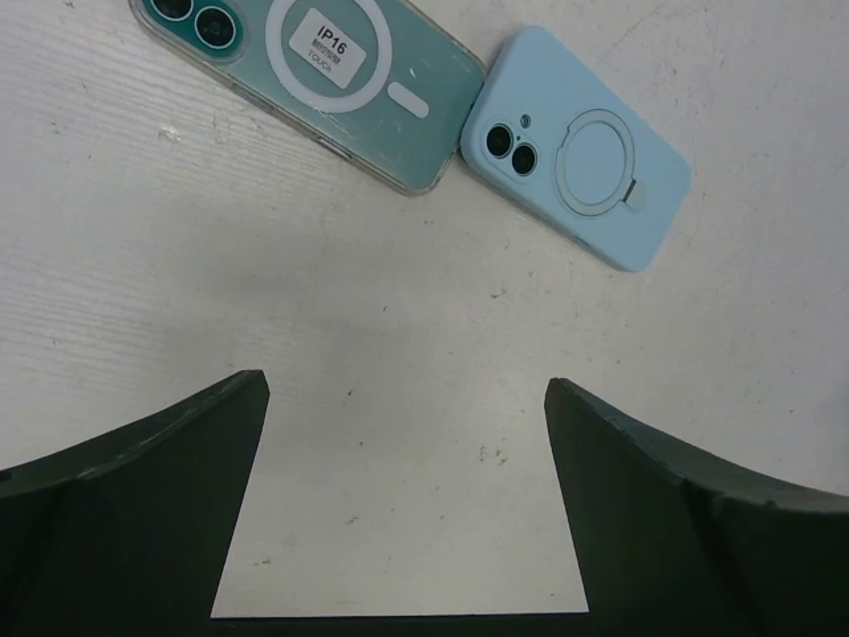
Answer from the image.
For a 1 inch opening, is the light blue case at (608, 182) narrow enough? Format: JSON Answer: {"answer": false}
